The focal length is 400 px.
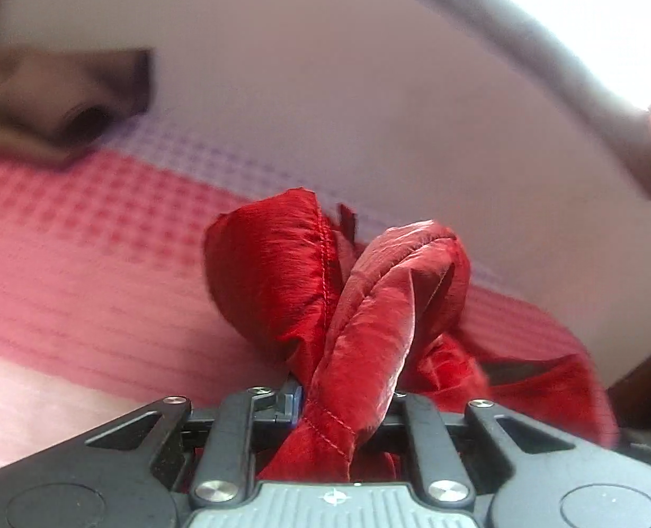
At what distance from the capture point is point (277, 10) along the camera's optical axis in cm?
42.4

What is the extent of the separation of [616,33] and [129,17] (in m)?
0.706

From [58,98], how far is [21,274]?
0.230m

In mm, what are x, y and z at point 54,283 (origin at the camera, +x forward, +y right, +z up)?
(280, -231, -14)

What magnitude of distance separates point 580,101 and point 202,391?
592mm

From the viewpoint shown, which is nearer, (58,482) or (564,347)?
(58,482)

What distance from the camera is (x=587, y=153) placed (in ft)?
1.626

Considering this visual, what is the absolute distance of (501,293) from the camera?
24.97 inches

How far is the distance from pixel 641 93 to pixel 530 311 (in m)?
0.442

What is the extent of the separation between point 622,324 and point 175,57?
3.253 ft

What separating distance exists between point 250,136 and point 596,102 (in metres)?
0.510

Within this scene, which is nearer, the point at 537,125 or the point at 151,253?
the point at 151,253

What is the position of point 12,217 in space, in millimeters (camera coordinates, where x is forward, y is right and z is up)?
(297, -307, 50)

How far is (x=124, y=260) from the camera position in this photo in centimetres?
33.6

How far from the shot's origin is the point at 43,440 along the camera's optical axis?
196 millimetres

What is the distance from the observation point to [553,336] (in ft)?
2.074

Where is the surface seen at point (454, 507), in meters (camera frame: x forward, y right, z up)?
(0.055, 0.022, -0.041)

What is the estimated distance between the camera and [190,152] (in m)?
0.498

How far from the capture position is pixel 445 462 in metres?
0.067

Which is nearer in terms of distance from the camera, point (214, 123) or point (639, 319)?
point (214, 123)

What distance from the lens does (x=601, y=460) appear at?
57 mm

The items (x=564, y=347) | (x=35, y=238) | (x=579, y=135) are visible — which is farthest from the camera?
(x=564, y=347)

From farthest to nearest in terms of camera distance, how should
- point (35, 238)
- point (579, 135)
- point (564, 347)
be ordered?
point (564, 347)
point (579, 135)
point (35, 238)
